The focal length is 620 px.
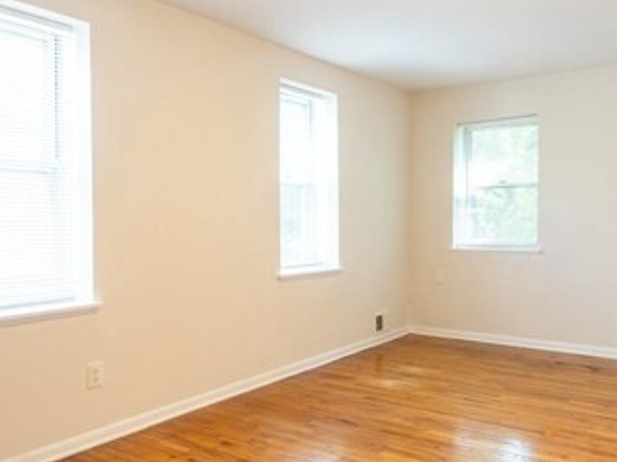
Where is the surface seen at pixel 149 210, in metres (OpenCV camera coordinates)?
(-0.91, -0.12, 3.48)

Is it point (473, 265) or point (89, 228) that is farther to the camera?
point (473, 265)

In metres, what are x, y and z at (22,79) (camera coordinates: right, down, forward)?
(-1.41, -0.75, 2.95)

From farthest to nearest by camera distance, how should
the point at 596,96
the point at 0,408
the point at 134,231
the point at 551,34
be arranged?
the point at 596,96 > the point at 551,34 > the point at 134,231 > the point at 0,408

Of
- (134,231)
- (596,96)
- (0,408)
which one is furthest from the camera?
(596,96)

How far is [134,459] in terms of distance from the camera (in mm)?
3034

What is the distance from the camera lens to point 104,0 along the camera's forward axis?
3.18 metres

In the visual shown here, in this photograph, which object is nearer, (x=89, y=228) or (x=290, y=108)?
(x=89, y=228)

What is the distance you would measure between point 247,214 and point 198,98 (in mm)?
874

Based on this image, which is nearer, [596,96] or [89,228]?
[89,228]

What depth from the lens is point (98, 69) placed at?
316cm

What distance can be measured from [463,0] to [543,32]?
0.92 metres

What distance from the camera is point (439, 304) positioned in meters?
6.07

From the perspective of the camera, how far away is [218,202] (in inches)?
156

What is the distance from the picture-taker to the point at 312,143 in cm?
505

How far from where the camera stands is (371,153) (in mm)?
5564

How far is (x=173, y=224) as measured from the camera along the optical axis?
3.64m

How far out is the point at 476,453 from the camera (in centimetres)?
312

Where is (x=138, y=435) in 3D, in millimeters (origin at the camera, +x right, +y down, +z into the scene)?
(-921, 1095, 3356)

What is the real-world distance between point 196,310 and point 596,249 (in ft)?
11.1

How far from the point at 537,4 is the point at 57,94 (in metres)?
2.76

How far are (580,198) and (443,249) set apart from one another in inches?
52.3

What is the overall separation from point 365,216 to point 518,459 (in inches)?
110
